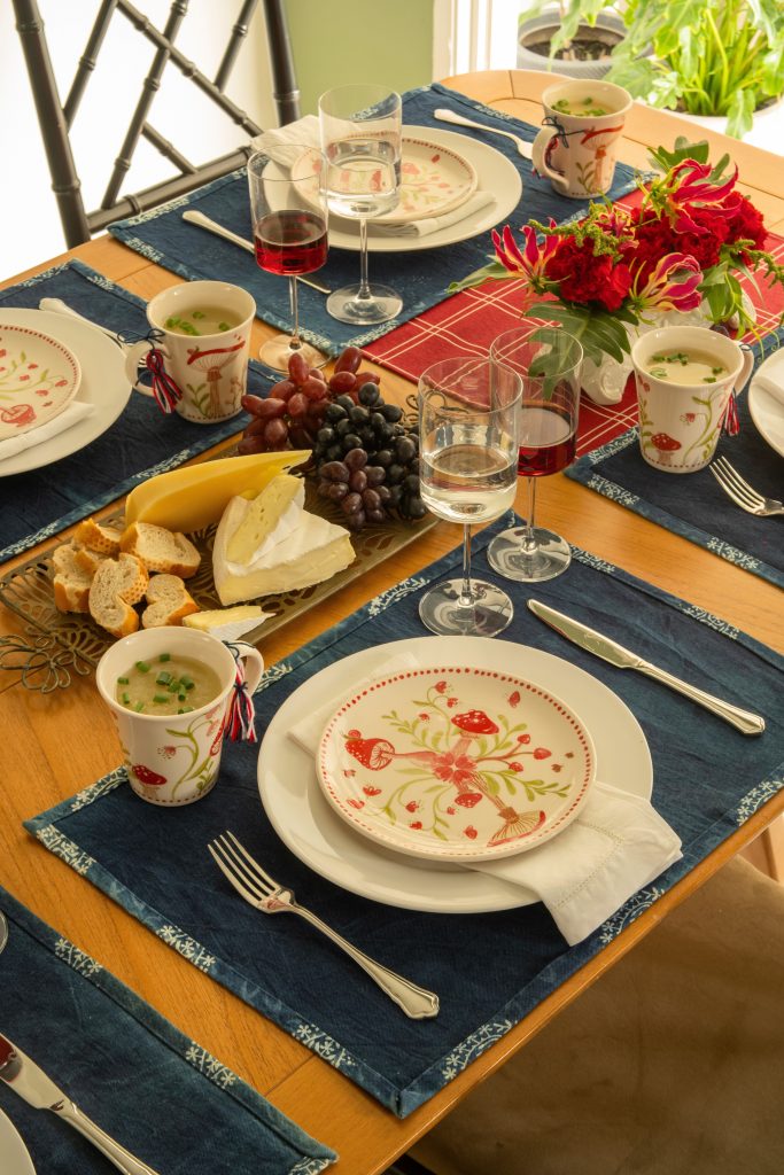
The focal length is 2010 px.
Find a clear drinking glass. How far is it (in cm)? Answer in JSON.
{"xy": [467, 480], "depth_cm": 146.6}
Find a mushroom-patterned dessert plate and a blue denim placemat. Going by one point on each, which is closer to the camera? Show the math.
Mushroom-patterned dessert plate: pixel (455, 763), depth ≈ 140.1 cm
Blue denim placemat: pixel (342, 264), depth ≈ 197.4 cm
Depths: 140.1 < 197.4
Answer: mushroom-patterned dessert plate
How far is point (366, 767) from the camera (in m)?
1.397
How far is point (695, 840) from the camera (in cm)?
137.1
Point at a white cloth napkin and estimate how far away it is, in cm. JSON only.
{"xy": [568, 858], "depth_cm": 132.6}
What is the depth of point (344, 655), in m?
1.514
